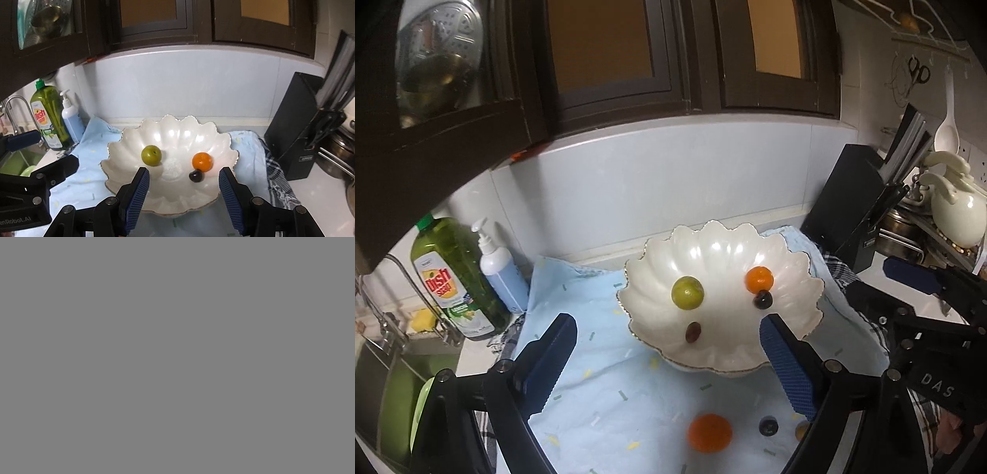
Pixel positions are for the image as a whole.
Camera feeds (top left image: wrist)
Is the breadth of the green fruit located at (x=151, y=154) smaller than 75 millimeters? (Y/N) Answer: Y.
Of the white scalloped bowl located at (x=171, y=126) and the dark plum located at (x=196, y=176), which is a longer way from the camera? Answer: The white scalloped bowl.
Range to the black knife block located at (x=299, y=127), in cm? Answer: ~24.2 centimeters.
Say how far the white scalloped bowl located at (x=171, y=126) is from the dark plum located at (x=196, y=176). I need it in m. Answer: ~0.167 meters.
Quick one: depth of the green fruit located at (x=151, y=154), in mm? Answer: ~340 millimeters.
